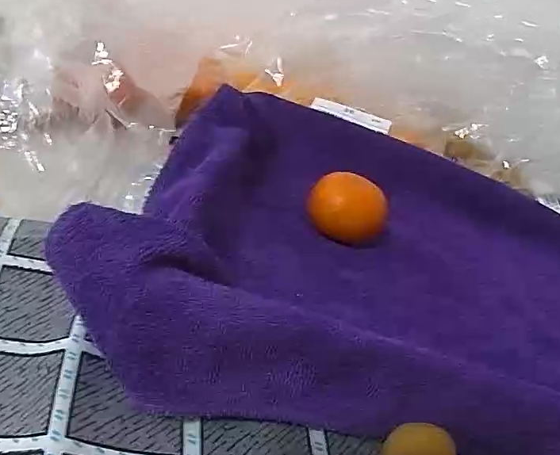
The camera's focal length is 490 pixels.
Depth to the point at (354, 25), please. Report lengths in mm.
358 mm
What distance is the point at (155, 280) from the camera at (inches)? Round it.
5 in
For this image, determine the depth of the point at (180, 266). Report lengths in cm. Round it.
15 cm
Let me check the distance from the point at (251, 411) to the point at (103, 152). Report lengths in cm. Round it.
16 cm
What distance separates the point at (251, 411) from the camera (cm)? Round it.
15 cm
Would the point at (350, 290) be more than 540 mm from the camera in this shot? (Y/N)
N
